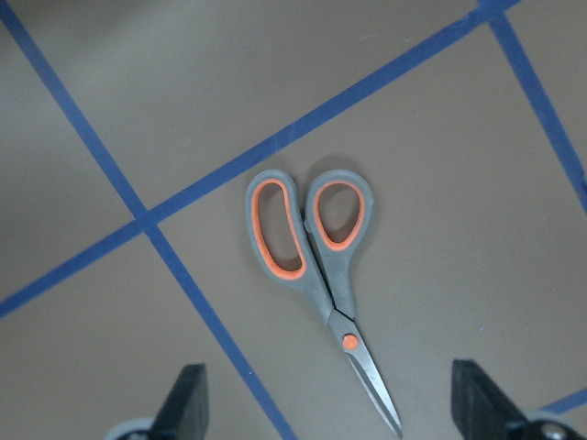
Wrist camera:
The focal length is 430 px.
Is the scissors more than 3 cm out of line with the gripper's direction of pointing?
Nope.
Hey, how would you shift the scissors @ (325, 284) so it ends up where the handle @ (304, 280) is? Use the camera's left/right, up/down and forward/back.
Left: 1.2 cm, up: 0.3 cm, back: 0.3 cm.
